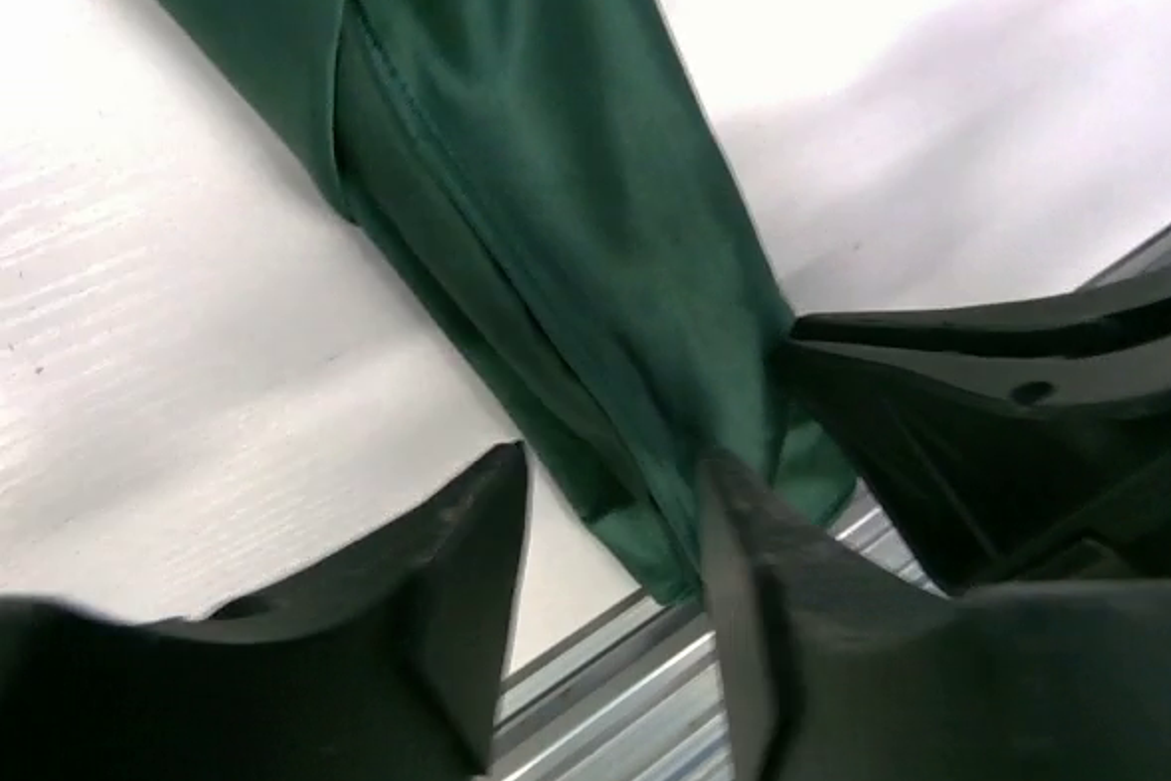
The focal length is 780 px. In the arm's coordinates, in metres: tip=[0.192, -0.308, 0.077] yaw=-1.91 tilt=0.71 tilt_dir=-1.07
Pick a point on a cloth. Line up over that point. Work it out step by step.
Cloth: pixel (458, 52)
Where the gripper would land: (497, 362)
Gap right in the image: about -0.005 m
Gap up in the image: about 0.074 m
Image right, in the arm's axes = (cos(yaw), sin(yaw)) = (cos(-1.91), sin(-1.91)) = (-0.333, -0.943)
Image up, in the arm's axes = (-sin(yaw), cos(yaw)) = (0.943, -0.333)
Move = gap right * image right + gap up * image up = -0.005 * (-0.333, -0.943) + 0.074 * (0.943, -0.333) = (0.071, -0.020) m
Goal = tip + move = (0.192, -0.308) + (0.071, -0.020) = (0.263, -0.328) m
Length of the move = sqrt(0.071^2 + (-0.020)^2) = 0.074 m
Lined up before the move (within 0.02 m)? 0.074 >= 0.02, so no
